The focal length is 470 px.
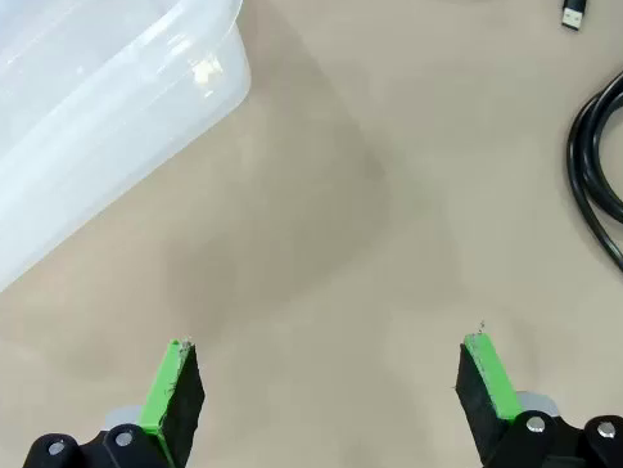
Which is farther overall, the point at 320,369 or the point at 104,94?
the point at 320,369

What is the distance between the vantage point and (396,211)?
0.793 feet

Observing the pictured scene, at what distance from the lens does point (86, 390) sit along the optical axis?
0.26 metres

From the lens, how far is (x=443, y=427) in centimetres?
22.7

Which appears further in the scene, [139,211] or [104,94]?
[139,211]

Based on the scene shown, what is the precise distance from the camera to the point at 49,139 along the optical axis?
6.01 inches

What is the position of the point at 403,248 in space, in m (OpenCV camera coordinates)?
(0.048, 0.008, 0.239)

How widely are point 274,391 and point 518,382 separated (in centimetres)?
13.2

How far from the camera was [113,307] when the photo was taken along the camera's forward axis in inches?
10.29

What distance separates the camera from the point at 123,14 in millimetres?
268

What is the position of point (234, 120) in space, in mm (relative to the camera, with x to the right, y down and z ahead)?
(-45, -65, 260)

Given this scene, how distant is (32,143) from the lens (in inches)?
5.95

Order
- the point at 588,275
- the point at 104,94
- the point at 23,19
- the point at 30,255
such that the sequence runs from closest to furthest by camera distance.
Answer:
1. the point at 104,94
2. the point at 588,275
3. the point at 30,255
4. the point at 23,19

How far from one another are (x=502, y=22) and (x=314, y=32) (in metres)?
0.11

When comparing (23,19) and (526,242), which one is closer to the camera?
(526,242)

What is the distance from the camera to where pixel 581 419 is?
0.21 meters

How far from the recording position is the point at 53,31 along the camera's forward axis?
277mm

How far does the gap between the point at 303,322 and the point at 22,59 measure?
27.4 centimetres

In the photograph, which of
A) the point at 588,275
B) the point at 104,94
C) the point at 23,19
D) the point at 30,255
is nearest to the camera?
the point at 104,94

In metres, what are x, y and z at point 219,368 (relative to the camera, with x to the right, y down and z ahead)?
(-0.052, 0.074, 0.248)

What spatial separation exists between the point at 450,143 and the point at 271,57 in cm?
11.5

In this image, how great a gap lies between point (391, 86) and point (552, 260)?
130 mm

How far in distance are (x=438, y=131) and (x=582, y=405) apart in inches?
6.83
